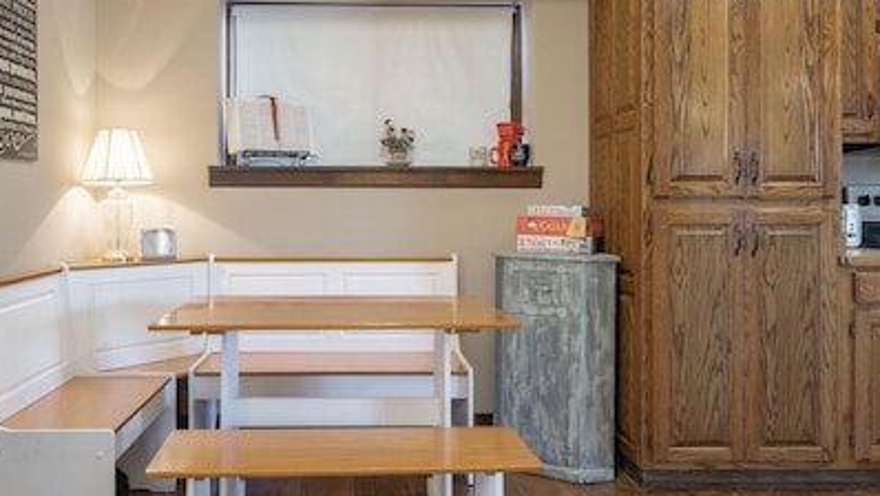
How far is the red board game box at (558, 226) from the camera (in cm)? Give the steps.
Edge pixels: (516, 225), (591, 227)
Physical size ≈ 33.8 cm
Size in pixels = √((591 − 516)² + (227 − 225)²) = 75 px
Focal length ≈ 750 px
Depth = focal length × physical size ÷ size in pixels = 750 × 33.8 ÷ 75 = 338.0 cm
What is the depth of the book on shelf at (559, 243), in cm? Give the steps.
Edge pixels: (516, 243), (594, 245)
Physical size ≈ 34.8 cm
Size in pixels = √((594 − 516)² + (245 − 243)²) = 78 px
Depth = focal length × physical size ÷ size in pixels = 750 × 34.8 ÷ 78 = 334.6 cm
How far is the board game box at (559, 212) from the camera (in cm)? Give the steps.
Edge pixels: (524, 210), (586, 211)
Physical size ≈ 27.8 cm
Size in pixels = √((586 − 524)² + (211 − 210)²) = 62 px
Depth = focal length × physical size ÷ size in pixels = 750 × 27.8 ÷ 62 = 336.3 cm
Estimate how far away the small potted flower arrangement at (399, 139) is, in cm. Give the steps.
Edge pixels: (390, 118), (390, 166)
Physical size ≈ 24.6 cm
Size in pixels = 166 − 118 = 48 px
Depth = focal length × physical size ÷ size in pixels = 750 × 24.6 ÷ 48 = 384.4 cm
